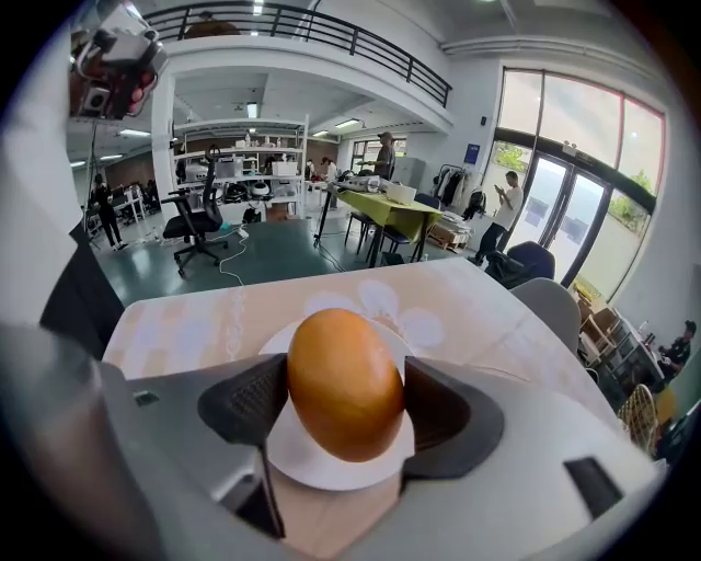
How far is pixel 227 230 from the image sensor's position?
208.9 cm

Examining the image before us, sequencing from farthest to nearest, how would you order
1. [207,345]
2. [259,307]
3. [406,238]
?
[406,238] > [259,307] > [207,345]

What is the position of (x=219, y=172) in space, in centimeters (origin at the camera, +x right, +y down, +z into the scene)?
(-180.6, -147.3, 172.0)

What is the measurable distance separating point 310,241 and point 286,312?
2050mm

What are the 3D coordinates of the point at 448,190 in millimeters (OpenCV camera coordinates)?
(2094, -1869, 2965)

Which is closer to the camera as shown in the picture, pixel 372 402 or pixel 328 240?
pixel 372 402

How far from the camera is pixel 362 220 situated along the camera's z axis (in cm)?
180.2

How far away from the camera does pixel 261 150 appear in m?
1.85

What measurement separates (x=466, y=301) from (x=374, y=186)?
57.19 inches

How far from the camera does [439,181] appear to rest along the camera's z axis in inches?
123.02

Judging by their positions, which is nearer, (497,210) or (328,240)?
(328,240)

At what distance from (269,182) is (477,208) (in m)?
3.84

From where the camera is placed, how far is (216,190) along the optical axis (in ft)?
4.04

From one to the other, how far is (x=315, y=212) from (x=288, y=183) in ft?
3.86

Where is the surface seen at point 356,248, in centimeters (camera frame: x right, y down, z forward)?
(9.0, -39.1, 212.0)

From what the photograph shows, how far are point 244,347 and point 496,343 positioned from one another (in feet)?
1.04

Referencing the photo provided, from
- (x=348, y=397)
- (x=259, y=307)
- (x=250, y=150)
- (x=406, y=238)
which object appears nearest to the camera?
(x=348, y=397)

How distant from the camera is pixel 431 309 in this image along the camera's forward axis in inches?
8.81

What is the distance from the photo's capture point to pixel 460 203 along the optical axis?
304.0 cm

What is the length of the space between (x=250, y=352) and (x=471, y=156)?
452.6 centimetres

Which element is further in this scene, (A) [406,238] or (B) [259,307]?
(A) [406,238]

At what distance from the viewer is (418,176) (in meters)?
3.77

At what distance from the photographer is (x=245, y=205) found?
2.24 metres
